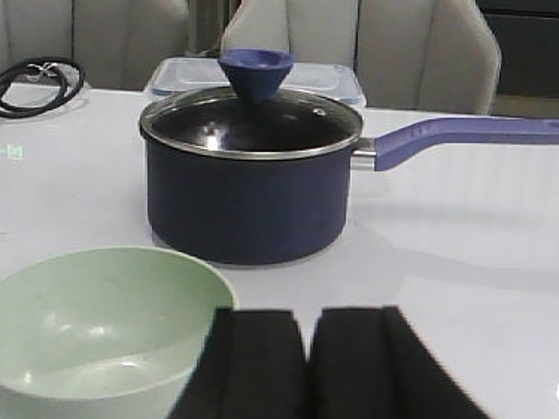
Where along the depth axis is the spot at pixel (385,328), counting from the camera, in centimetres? around 11.0 cm
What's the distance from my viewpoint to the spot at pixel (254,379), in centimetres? around 9.7 cm
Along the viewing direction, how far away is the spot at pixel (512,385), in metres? around 0.437 m
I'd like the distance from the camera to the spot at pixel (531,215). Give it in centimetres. around 66.0 cm
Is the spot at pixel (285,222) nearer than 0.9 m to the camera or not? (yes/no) yes
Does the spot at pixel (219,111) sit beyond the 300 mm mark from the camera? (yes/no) yes
